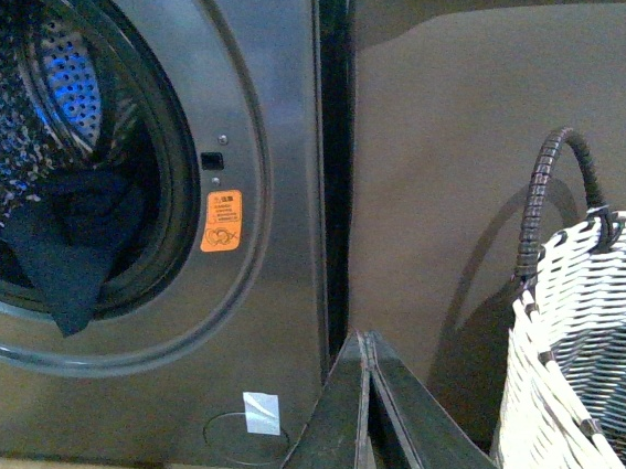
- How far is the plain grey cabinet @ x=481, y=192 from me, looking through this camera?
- Approximately 370 mm.
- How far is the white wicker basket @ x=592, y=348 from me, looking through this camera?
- Approximately 422 mm.
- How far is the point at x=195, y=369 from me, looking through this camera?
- Approximately 484 mm.
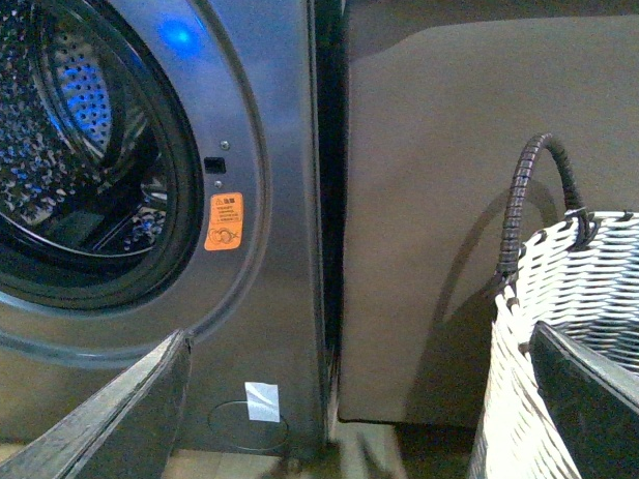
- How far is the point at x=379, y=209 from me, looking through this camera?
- Approximately 393 mm.
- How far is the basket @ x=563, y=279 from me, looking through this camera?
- Approximately 374 mm.
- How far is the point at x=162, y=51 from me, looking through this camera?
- Approximately 320 mm.
